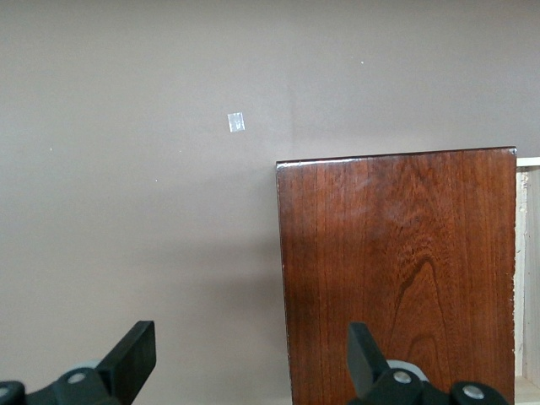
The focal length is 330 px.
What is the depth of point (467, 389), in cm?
9.6
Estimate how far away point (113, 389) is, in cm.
11.5
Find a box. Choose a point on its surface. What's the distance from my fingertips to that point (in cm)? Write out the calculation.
Where the fingertips would meet: at (252, 329), depth ≈ 16.4 cm
Box: at (396, 270), depth ≈ 35.3 cm
Forward = object depth - fingertip depth = 35.3 - 16.4 = 18.9 cm
Right of the fingertips ≈ 14.4 cm
Down from the fingertips ≈ 0.7 cm
Total distance = √(forward² + right² + down²) = √(18.9² + 14.4² + 0.7²) = 23.8 cm
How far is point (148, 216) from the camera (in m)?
0.556
